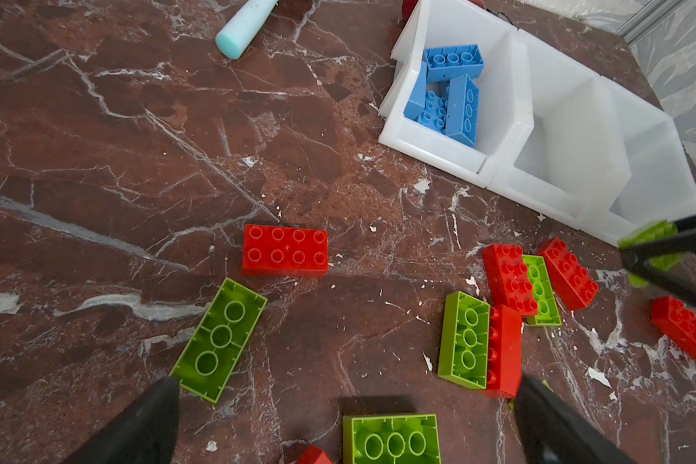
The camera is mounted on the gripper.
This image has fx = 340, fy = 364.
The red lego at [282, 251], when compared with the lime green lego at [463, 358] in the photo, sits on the left.
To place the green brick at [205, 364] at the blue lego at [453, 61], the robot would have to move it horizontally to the right in the image.
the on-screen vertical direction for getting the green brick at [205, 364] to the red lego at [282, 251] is up
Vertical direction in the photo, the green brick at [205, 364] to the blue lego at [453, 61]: up.
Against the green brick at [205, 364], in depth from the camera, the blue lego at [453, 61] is farther.
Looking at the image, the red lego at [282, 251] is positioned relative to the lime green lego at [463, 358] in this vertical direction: up.
